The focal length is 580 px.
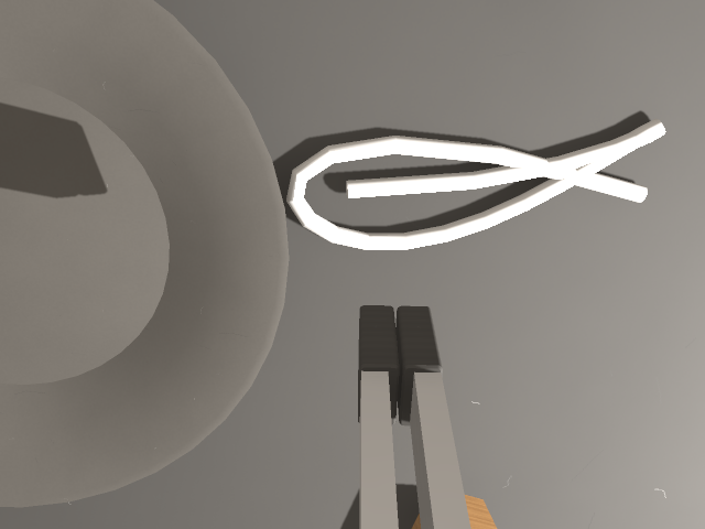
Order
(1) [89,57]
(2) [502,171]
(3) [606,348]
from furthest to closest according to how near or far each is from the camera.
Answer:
(3) [606,348]
(2) [502,171]
(1) [89,57]

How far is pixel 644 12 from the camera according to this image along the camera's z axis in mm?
187

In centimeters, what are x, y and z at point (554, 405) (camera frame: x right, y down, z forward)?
(8.0, 5.6, 23.0)

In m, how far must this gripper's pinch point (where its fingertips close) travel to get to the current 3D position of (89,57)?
0.11

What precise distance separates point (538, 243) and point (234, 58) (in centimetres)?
12.0

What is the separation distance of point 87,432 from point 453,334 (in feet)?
0.43

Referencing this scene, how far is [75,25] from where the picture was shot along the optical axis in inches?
6.19

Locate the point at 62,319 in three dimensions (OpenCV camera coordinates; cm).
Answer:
(-9.6, 1.8, 19.1)

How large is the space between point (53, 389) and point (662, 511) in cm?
25.3

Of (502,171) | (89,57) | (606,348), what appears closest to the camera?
(89,57)

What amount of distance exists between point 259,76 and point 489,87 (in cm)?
7.4

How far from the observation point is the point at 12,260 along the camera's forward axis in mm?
183

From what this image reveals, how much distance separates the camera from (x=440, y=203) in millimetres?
198

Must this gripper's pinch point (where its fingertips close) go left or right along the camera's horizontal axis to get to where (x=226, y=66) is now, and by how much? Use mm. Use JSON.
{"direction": "left", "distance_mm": 49}

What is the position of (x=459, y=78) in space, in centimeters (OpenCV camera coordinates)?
(3.5, -6.0, 18.6)

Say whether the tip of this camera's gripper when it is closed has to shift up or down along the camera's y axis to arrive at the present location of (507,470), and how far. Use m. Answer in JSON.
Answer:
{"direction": "down", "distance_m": 0.067}

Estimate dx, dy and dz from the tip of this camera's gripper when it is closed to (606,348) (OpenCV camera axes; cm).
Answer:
(8.8, 1.6, 8.3)

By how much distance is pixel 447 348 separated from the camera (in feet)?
0.71

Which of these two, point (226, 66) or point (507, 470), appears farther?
point (507, 470)

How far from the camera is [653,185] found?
206 millimetres

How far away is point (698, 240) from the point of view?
0.21 m

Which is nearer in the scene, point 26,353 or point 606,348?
point 26,353

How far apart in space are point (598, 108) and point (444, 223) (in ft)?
0.21

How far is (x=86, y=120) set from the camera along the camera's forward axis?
0.568 ft

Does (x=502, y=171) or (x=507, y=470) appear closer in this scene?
(x=502, y=171)

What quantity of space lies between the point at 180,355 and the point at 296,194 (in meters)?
0.07

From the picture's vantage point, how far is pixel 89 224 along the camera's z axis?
0.18 meters
